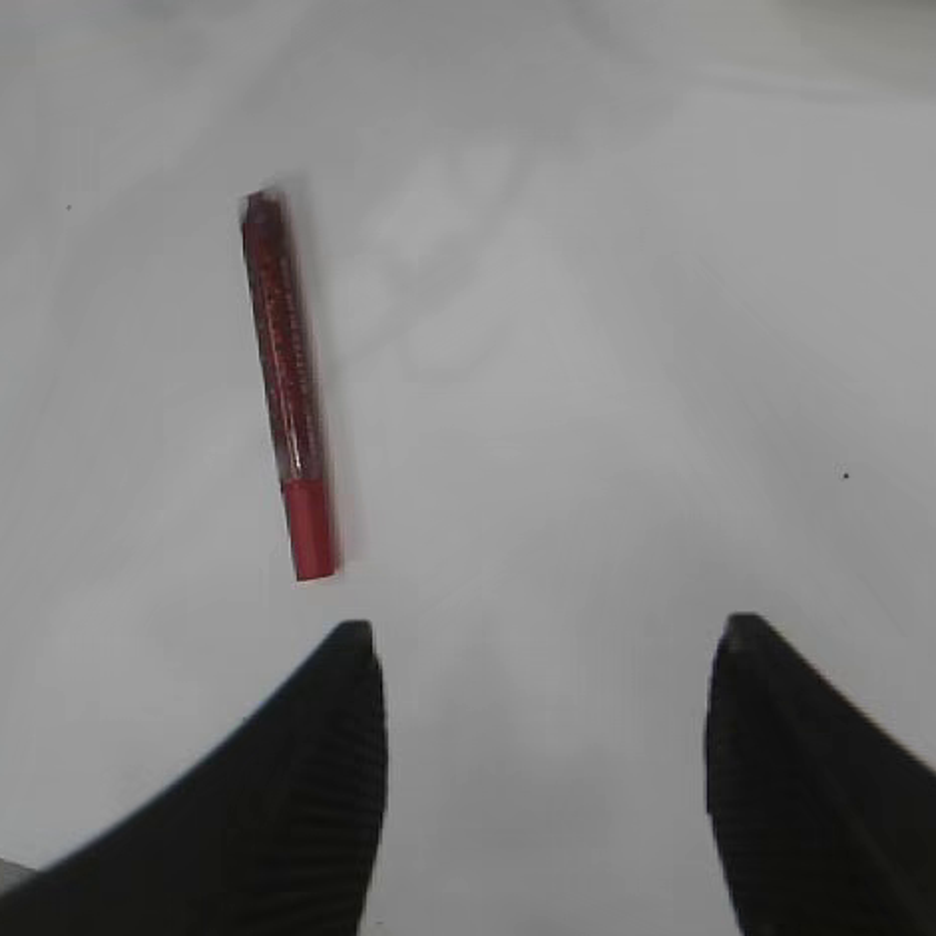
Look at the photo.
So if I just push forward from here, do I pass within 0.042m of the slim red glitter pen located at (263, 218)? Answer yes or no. No.
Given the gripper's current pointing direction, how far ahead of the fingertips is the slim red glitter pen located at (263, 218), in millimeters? About 226mm.
